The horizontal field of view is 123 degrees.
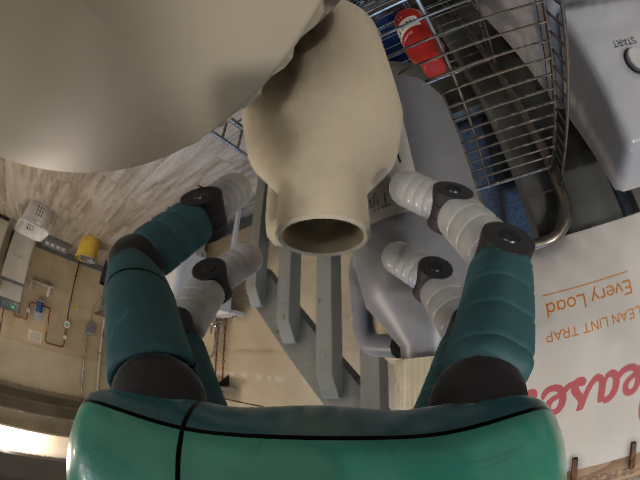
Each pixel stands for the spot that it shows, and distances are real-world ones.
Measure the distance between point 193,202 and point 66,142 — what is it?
4.9cm

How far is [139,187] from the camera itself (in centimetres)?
203.8

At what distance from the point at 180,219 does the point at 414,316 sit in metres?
0.144

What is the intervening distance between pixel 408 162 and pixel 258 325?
197.5 cm

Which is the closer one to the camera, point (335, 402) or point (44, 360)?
point (335, 402)

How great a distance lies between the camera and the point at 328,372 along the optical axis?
21.08 inches

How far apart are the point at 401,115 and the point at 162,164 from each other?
205.7 centimetres

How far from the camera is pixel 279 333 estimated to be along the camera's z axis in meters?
0.698

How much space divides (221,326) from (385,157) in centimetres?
225.5

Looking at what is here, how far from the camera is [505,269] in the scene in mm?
61

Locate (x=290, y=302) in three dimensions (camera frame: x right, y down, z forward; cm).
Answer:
(-6.7, 14.2, 66.2)

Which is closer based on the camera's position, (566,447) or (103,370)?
(566,447)

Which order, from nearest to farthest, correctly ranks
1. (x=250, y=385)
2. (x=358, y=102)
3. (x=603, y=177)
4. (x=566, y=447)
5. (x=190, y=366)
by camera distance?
1. (x=190, y=366)
2. (x=358, y=102)
3. (x=566, y=447)
4. (x=603, y=177)
5. (x=250, y=385)

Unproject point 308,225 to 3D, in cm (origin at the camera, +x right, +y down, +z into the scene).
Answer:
(-0.6, -0.8, 15.9)

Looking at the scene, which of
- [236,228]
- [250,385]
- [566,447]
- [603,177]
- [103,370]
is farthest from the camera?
[103,370]

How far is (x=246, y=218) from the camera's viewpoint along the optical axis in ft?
8.225

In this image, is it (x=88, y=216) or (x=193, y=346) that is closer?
(x=193, y=346)

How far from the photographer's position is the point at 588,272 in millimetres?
288

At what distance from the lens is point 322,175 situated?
0.125 metres

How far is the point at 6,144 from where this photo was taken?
0.183 feet

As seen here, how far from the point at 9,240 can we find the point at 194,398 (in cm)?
507.6

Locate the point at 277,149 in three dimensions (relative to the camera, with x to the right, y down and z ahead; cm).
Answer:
(-2.0, -4.2, 13.2)

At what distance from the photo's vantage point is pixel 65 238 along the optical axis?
2911mm
